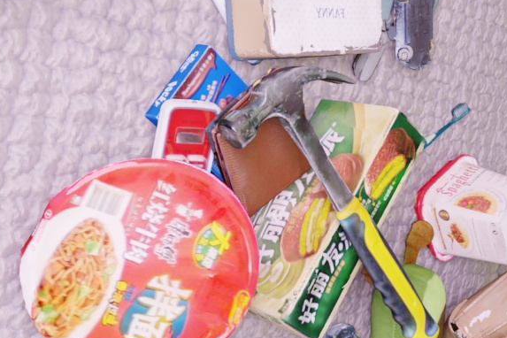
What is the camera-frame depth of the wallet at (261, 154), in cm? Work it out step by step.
Edge pixels: (207, 136), (294, 66)
Real span across the view ≈ 10.4 cm
Apparent span = sqrt((294 - 207)^2 + (136 - 66)^2) = 112 px
Focal length ≈ 810 px
Distance from the camera = focal length * real span / apparent span = 810 * 10.4 / 112 = 75.2 cm
